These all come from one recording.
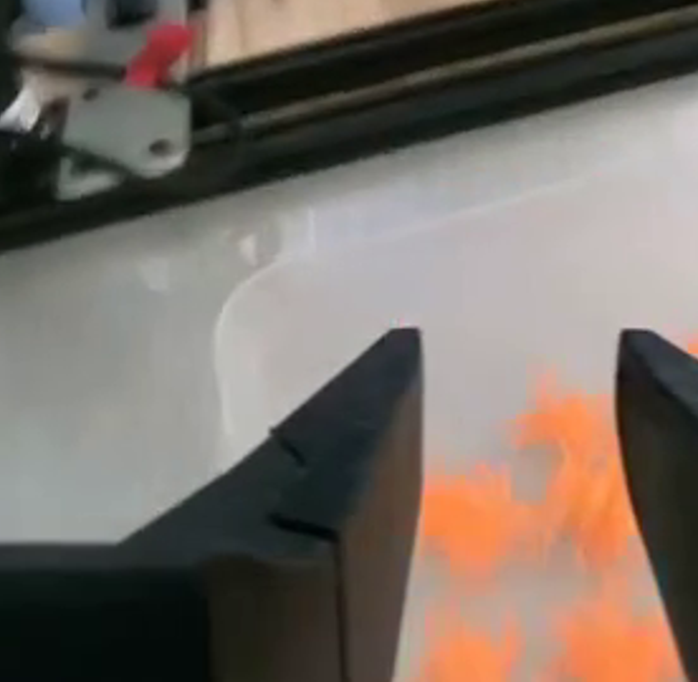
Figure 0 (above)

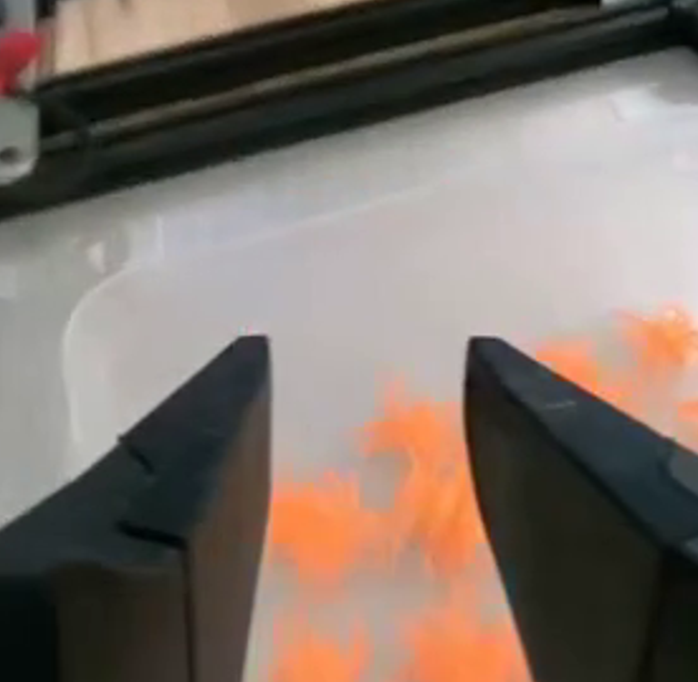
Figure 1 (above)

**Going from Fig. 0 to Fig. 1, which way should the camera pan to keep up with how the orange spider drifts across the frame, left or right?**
Left

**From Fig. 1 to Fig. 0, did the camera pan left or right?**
Left

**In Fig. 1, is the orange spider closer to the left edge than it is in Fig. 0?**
Yes

